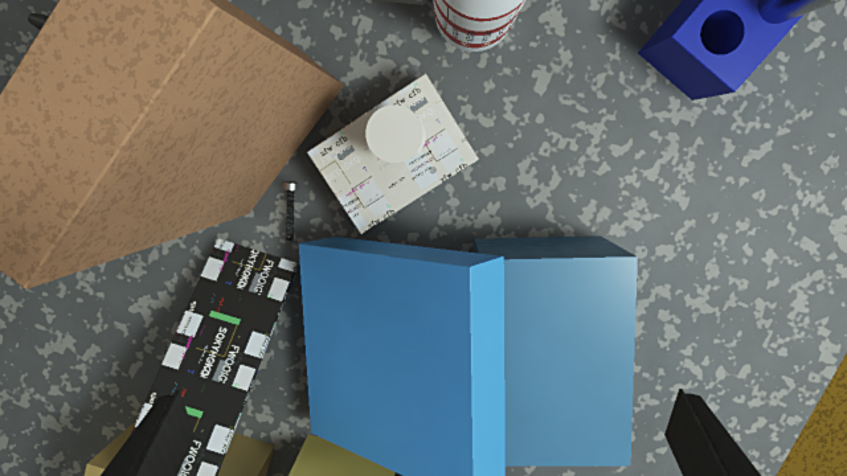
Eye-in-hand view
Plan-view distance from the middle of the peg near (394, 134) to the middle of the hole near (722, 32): 19.9 cm
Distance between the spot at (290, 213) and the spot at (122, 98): 22.5 cm
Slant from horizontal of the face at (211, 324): 29 deg
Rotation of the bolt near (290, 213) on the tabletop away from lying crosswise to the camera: 87 deg
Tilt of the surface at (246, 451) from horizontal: 90 deg
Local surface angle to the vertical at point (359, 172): 90 deg
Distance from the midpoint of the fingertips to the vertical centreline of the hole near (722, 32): 20.0 cm
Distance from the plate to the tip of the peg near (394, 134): 4.8 cm
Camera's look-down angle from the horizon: 80 deg
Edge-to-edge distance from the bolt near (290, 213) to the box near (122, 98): 0.7 cm
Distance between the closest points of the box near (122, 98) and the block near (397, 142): 1.4 cm
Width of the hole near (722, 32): 2.5 cm
